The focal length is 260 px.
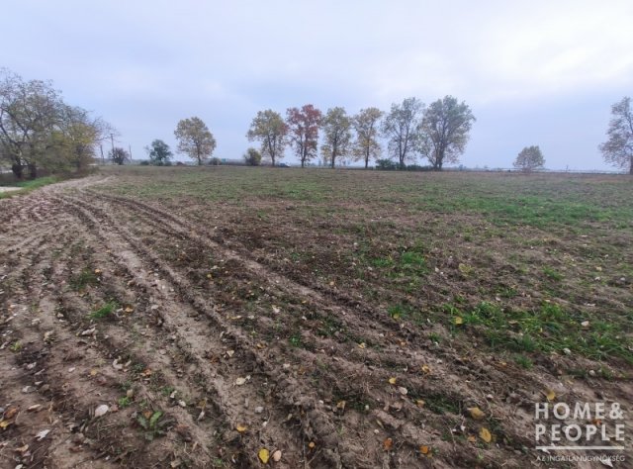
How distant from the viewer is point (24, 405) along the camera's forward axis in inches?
98.3

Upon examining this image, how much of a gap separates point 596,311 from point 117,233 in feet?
35.6

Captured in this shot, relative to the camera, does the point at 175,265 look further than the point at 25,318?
Yes

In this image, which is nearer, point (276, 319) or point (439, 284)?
point (276, 319)

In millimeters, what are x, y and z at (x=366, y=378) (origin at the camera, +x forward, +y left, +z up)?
(2887, -548, -1578)

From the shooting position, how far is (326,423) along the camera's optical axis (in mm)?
2430

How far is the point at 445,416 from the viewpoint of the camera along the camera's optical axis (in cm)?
249

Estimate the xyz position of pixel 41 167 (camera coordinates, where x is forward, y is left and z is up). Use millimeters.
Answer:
(26312, 27539, 6675)

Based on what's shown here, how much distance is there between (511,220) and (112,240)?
12.3 metres

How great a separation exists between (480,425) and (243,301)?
3380 mm

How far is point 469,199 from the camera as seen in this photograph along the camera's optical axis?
1316cm

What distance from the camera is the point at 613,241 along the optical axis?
6781mm

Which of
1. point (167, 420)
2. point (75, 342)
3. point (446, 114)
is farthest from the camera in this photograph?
point (446, 114)

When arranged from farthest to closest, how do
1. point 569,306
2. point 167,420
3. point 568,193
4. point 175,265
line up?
point 568,193, point 175,265, point 569,306, point 167,420

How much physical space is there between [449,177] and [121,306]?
29507mm

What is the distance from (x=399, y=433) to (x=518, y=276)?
168 inches

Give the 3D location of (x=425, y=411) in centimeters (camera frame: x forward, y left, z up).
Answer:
(254, -106, -170)

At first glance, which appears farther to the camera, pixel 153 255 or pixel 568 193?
pixel 568 193

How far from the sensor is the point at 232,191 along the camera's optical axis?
1636 centimetres

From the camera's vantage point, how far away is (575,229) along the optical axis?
314 inches

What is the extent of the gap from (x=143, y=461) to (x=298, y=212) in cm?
872

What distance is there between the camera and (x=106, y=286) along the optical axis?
15.4 ft

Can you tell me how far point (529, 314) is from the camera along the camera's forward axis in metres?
3.98
